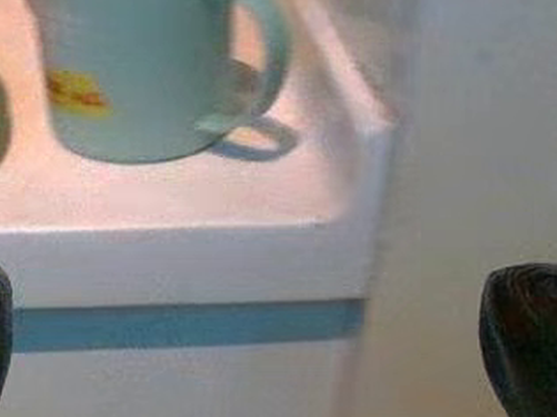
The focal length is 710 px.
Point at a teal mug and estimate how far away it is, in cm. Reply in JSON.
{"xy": [133, 39], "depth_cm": 24.9}
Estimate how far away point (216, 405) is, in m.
0.304
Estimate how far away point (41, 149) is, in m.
0.290
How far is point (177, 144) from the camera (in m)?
0.276
